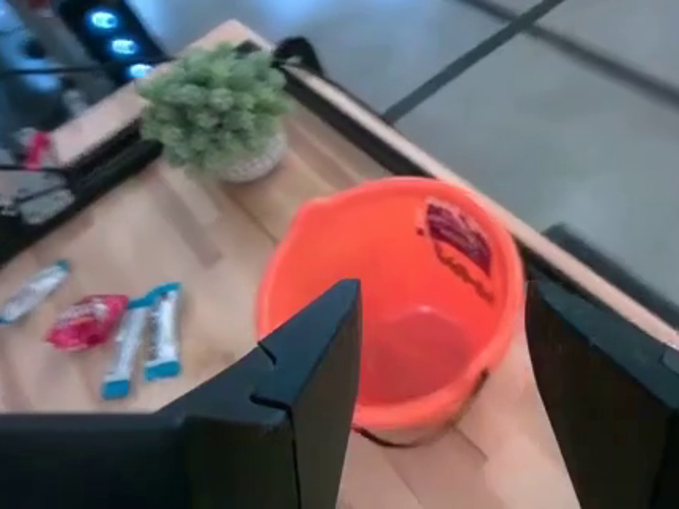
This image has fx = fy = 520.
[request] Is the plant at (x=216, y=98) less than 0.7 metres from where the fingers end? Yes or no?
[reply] Yes.
